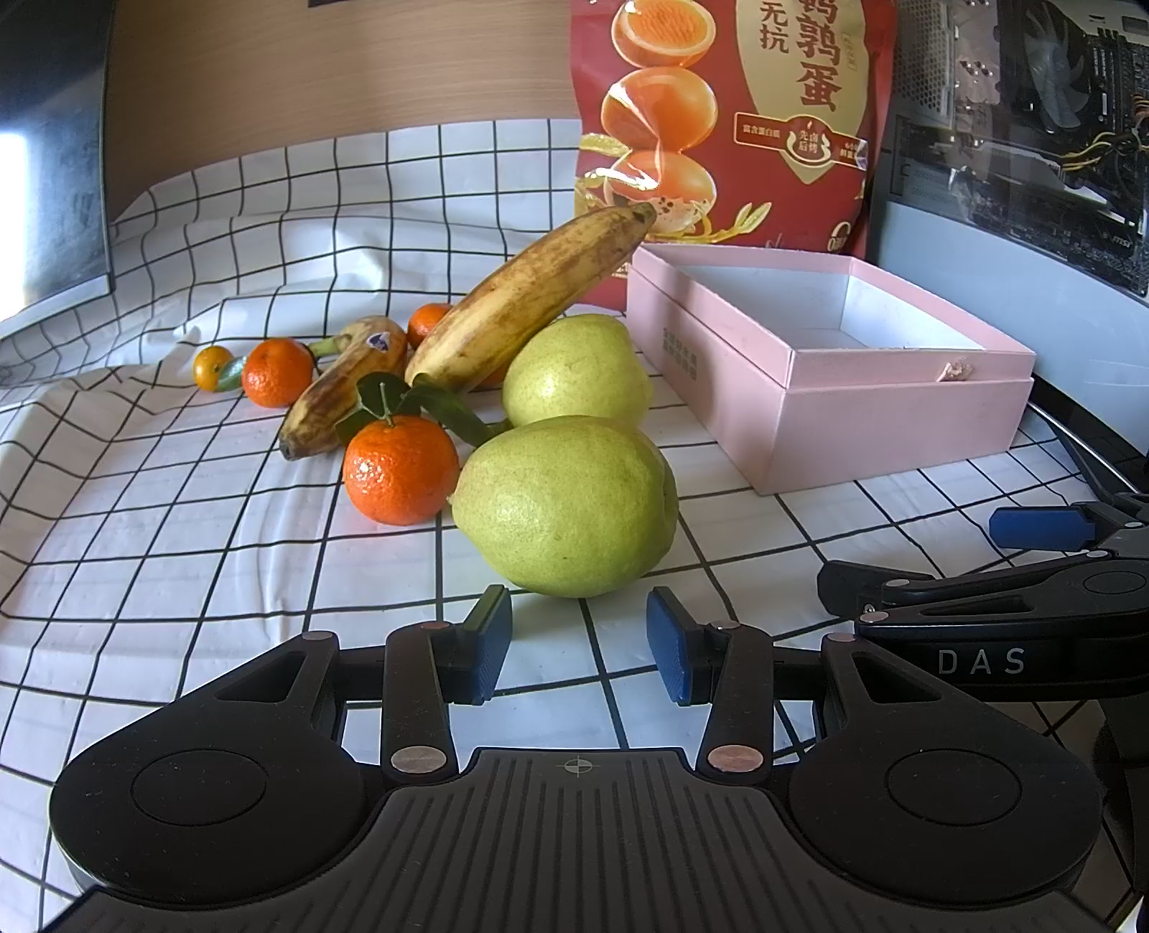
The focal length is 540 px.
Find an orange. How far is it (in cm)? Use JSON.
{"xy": [401, 468], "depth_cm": 18.8}
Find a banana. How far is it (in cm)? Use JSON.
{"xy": [480, 335], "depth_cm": 21.9}
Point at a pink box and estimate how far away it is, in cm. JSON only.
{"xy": [824, 370], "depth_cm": 19.3}
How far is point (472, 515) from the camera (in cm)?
15.5
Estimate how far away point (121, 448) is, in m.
0.254
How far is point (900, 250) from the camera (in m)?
0.380
